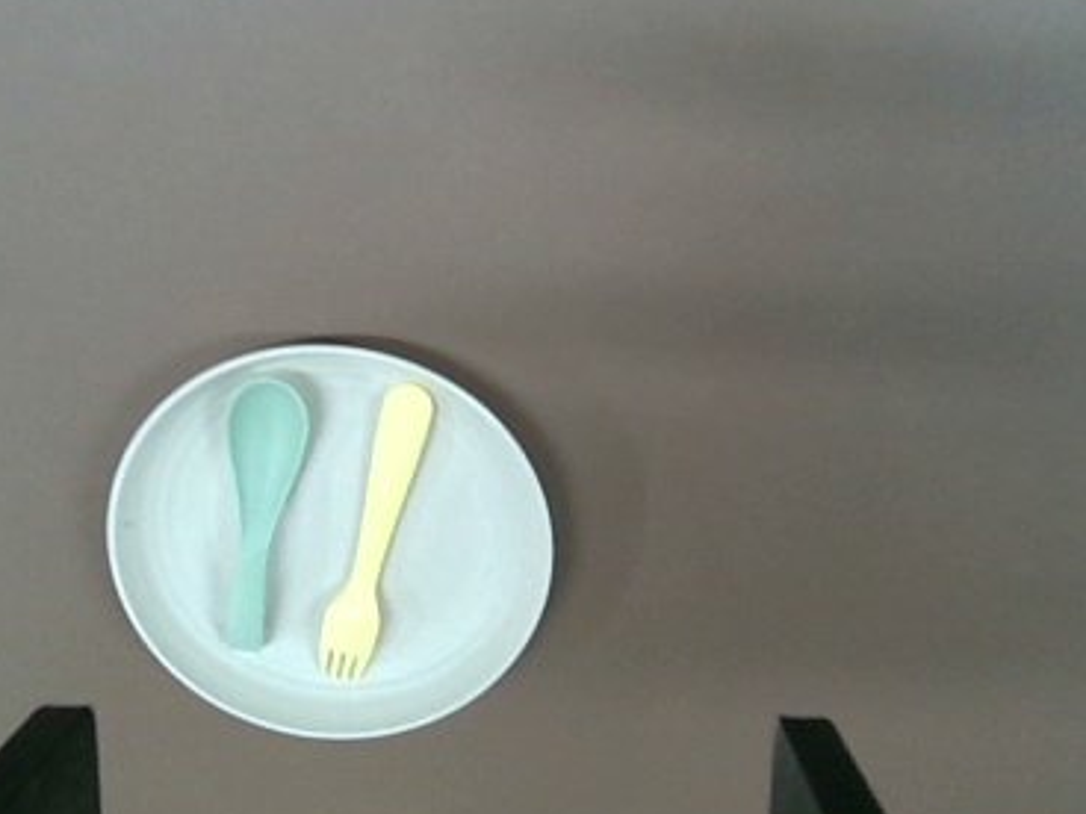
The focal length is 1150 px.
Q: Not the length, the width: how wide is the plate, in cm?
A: 19.8
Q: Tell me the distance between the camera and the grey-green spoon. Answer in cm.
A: 50.3
